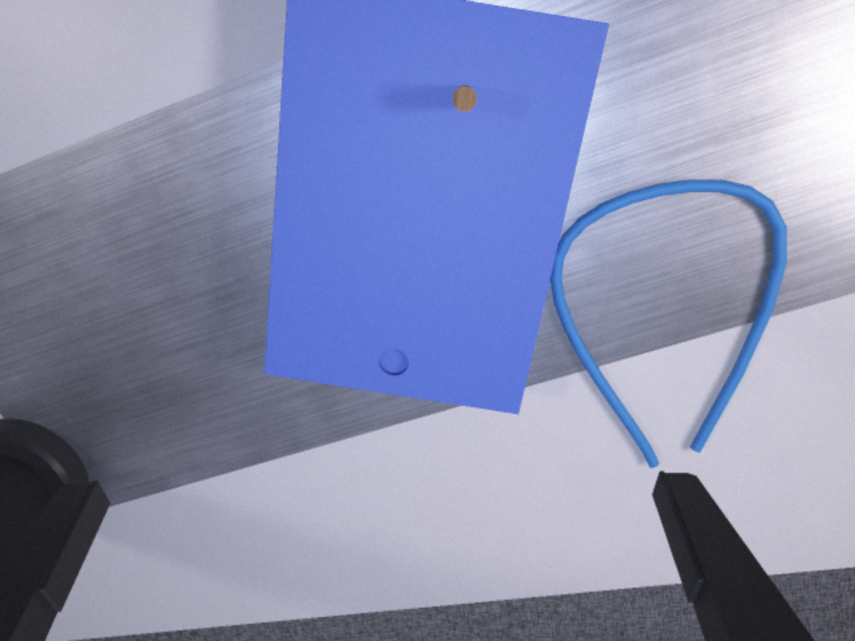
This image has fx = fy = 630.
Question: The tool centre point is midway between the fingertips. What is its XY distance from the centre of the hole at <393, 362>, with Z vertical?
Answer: 8.5 cm

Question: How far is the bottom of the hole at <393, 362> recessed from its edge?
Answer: 0.4 cm

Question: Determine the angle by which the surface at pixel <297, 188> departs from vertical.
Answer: 90 degrees

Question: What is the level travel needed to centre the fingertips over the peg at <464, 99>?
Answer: 5.9 cm

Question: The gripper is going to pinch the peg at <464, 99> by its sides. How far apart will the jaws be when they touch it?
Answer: 1.1 cm

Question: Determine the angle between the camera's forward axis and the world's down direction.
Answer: 21 degrees

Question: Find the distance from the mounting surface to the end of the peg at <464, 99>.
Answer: 3.0 cm

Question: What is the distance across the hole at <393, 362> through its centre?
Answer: 1.7 cm

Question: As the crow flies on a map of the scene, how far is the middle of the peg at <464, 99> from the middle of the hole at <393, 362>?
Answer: 14.4 cm

